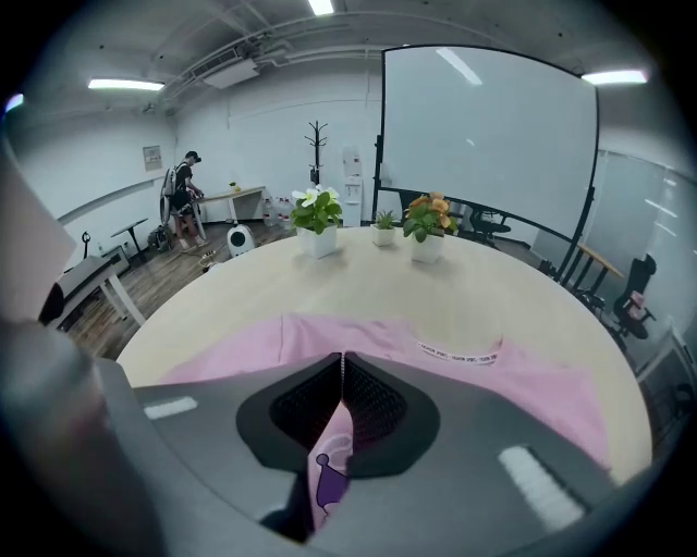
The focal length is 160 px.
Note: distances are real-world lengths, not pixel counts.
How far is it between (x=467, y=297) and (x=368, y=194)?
2677mm

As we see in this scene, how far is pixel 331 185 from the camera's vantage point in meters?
2.550

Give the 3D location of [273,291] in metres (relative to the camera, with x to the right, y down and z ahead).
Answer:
(-0.118, 0.029, 0.258)

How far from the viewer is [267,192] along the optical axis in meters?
2.744

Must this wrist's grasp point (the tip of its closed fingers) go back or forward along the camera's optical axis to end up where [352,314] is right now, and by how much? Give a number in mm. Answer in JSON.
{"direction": "forward", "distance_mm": 112}

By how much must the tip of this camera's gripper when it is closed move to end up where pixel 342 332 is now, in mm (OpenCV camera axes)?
(4, 19, 88)

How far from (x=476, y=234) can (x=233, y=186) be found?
4.289 metres

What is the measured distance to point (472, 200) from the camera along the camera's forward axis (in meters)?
0.696

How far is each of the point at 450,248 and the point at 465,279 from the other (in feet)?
0.507

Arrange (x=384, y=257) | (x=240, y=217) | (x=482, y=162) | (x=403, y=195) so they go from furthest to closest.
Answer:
(x=240, y=217) > (x=403, y=195) > (x=482, y=162) > (x=384, y=257)

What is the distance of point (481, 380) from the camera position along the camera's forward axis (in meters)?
0.135

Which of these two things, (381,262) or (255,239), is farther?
(255,239)

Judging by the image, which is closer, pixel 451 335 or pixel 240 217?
pixel 451 335

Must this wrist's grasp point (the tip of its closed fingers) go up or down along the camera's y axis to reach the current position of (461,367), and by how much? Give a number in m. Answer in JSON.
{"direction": "down", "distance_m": 0.051}

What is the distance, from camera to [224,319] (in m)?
0.202

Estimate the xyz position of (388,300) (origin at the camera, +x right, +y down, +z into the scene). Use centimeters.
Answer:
(6.5, 4.1, 24.3)

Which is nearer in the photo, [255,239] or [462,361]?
[462,361]

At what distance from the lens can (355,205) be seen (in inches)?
101.23

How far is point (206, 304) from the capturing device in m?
0.224

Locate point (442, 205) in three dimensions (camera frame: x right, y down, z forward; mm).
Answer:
(193, -136, 284)

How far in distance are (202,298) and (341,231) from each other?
1.299 ft

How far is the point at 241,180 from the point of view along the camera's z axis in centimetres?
266.4

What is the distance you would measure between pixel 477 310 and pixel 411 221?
0.203 meters

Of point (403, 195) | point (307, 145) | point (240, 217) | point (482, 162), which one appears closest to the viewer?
point (482, 162)

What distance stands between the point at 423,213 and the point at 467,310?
192 mm

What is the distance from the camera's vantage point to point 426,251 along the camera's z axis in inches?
12.64

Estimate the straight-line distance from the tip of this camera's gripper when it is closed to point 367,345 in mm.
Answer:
84
